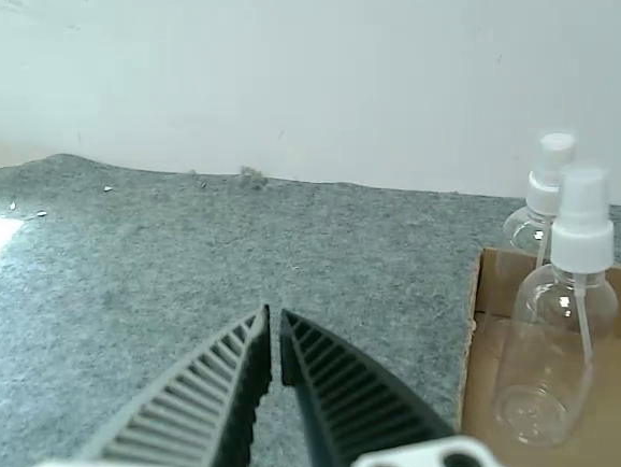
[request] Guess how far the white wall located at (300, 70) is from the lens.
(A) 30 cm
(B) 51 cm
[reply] (B) 51 cm
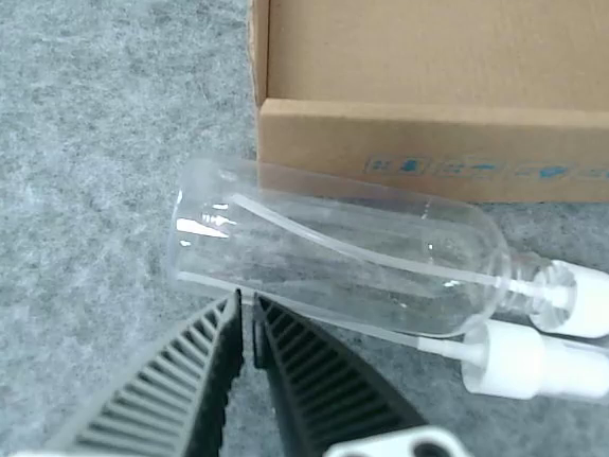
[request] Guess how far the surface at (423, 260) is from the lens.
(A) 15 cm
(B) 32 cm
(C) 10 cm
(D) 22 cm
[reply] (A) 15 cm
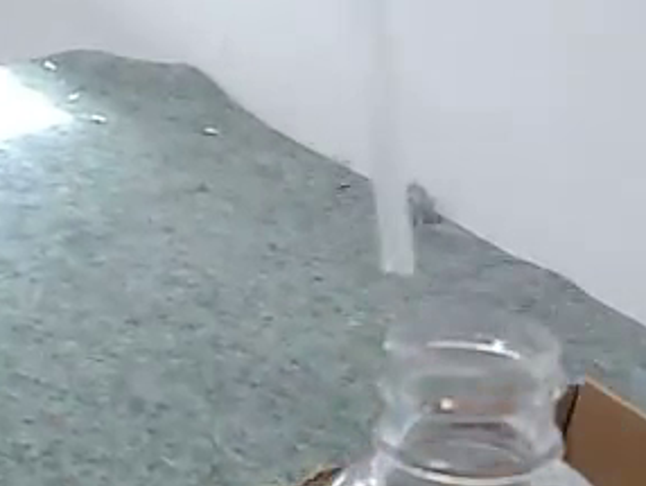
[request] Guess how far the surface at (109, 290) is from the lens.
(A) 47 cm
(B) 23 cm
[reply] (A) 47 cm
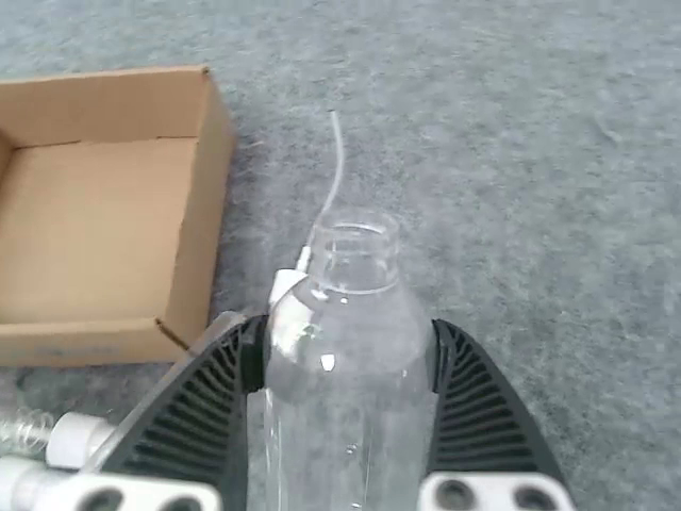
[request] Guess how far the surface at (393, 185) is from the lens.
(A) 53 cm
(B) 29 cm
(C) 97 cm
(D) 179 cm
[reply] (B) 29 cm
